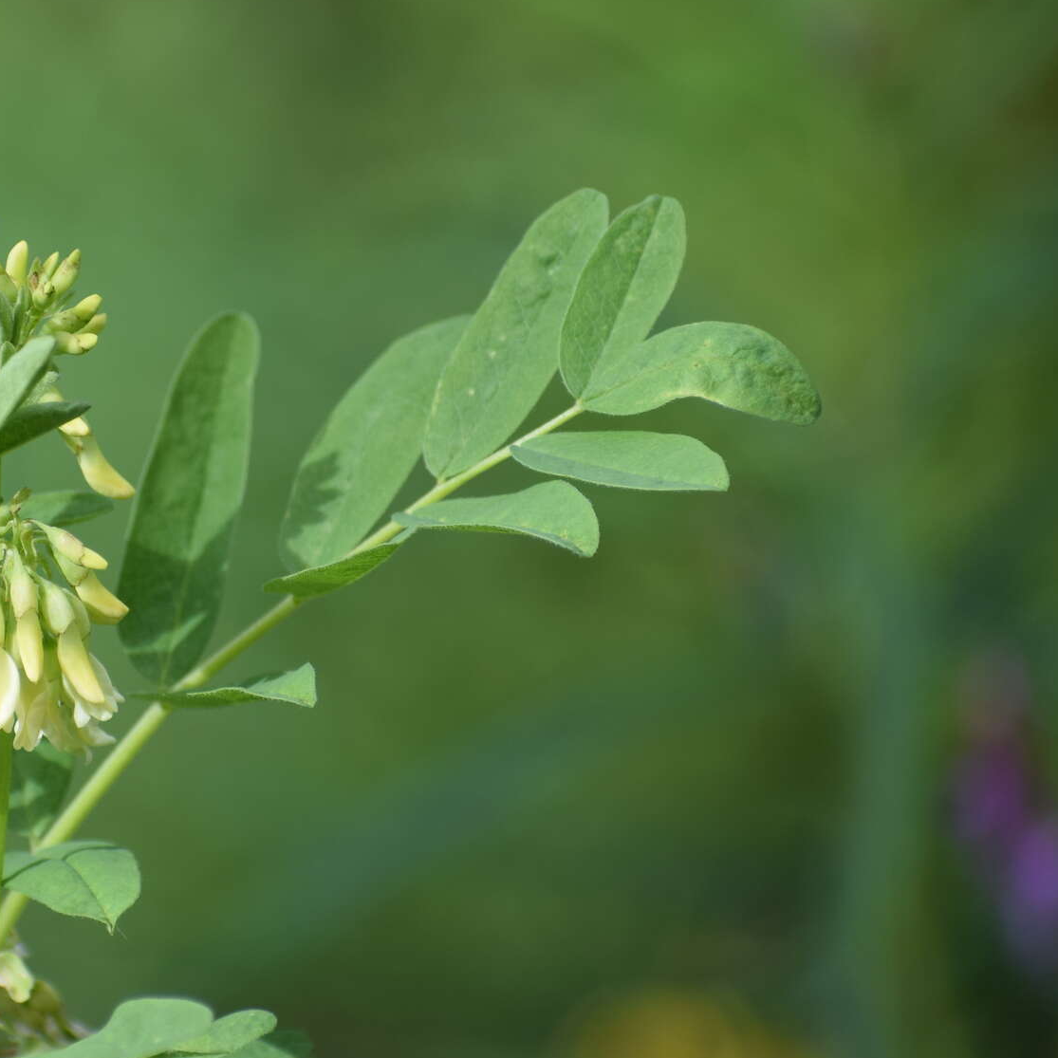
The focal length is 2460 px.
Is the green stem seen at [229, 656] less than 0.092 m from the camera?
no

Camera-to-green leaflet seen at [192, 500] range?
0.223 m

From this vantage point, how far off is pixel [544, 261]?
0.218 m

Let me check the distance from the green stem seen at [229, 656] to the green leaflet seen at [192, 500].
0.016 m

